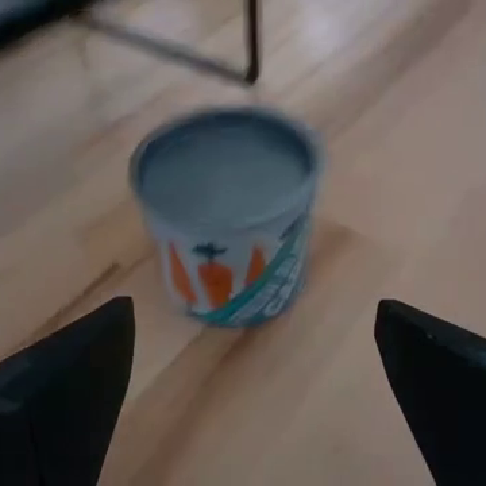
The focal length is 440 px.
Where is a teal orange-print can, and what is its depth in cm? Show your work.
Location: (227, 164)
Opposite edges: (206, 110), (276, 313)
Size in pixels = sqrt((276 - 206)^2 + (313 - 110)^2) = 215 px
Real size ≈ 8.0 cm
Distance from the camera = focal length * real size / size in pixels = 440 * 8.0 / 215 = 16.4 cm
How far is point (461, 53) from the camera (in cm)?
28.1
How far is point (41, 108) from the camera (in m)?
0.271
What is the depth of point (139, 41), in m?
0.320
